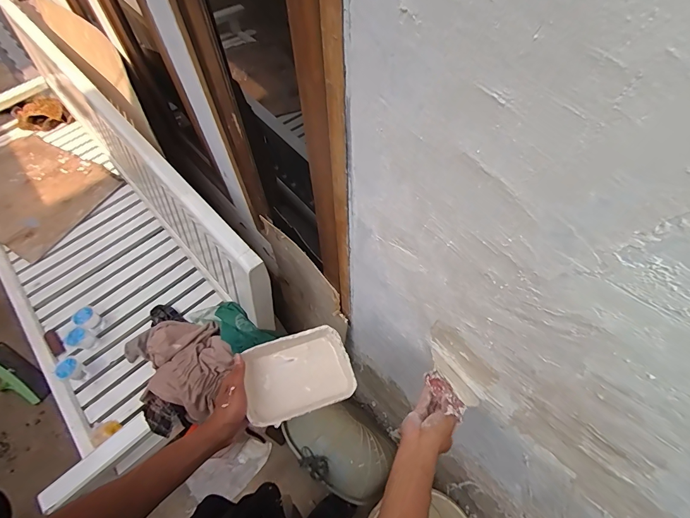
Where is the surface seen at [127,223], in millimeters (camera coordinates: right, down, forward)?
(-959, -158, 1581)

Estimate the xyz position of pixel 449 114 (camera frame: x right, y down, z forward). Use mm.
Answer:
(95, -131, 326)

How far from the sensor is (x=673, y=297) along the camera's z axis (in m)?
0.269

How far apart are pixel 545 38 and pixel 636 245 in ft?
0.534

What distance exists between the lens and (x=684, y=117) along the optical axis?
0.201 m

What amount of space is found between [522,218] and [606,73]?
0.454 ft

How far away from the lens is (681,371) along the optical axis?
30.0 cm

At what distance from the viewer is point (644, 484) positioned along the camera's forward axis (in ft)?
1.417

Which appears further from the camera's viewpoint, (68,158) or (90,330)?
(68,158)

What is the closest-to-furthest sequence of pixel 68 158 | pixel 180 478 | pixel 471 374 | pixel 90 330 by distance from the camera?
pixel 180 478, pixel 471 374, pixel 90 330, pixel 68 158

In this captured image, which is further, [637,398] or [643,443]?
[643,443]

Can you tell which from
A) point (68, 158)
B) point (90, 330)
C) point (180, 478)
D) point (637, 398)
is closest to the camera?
point (637, 398)

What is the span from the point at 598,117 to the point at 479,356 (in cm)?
41.3

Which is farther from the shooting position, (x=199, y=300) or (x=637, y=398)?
(x=199, y=300)

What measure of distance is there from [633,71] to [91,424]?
1.489 meters

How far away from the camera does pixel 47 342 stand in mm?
1285

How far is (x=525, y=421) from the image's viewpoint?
1.885 ft

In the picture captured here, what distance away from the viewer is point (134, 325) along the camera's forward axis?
1.299 meters

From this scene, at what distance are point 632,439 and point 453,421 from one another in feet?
0.706

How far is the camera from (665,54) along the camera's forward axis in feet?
0.627

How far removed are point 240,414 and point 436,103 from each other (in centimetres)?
48.9

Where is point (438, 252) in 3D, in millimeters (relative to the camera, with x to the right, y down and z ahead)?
(124, -9, 472)

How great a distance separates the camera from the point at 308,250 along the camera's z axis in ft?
3.293
